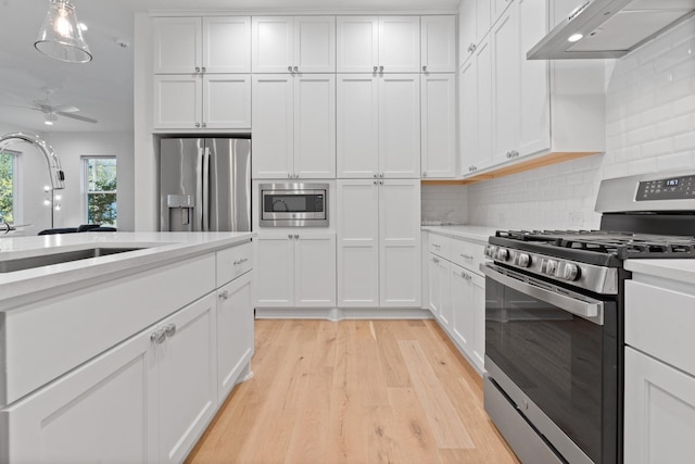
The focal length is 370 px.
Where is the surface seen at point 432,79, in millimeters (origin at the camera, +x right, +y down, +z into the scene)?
(807, -1440, 3498)

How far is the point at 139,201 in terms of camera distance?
11.4 feet

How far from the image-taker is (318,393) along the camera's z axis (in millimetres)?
2061

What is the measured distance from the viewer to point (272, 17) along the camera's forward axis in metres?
3.47

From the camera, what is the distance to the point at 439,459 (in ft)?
4.95

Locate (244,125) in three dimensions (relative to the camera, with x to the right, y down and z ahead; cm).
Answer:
(-97, -101, 350)

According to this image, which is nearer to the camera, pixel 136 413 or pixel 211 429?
pixel 136 413

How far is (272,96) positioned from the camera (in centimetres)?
349

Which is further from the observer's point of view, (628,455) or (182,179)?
(182,179)

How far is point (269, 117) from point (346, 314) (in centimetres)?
201

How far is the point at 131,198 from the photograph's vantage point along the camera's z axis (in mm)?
8172

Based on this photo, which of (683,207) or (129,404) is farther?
(683,207)

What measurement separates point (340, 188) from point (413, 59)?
55.3 inches

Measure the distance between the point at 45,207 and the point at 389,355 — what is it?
9096 millimetres

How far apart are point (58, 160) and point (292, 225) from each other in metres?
2.27

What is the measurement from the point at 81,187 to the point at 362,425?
9103 millimetres

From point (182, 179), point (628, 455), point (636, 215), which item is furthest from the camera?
point (182, 179)

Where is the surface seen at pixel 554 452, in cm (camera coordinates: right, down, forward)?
(68, 73, 122)

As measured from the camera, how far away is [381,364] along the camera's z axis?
97.0 inches

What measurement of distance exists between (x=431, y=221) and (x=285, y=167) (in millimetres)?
1633

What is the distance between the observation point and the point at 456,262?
2.58 metres

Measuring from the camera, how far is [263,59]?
137 inches

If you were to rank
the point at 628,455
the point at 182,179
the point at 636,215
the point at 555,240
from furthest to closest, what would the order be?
1. the point at 182,179
2. the point at 636,215
3. the point at 555,240
4. the point at 628,455
